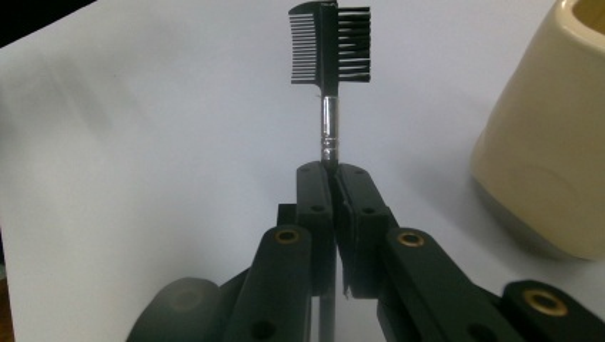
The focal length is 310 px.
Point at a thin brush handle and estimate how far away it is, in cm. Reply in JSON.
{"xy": [328, 100], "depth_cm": 8.5}
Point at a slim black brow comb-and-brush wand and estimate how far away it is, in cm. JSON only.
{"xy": [330, 29], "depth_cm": 8.1}
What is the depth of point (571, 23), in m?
0.098
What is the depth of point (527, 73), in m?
0.118
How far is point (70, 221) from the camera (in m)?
0.233
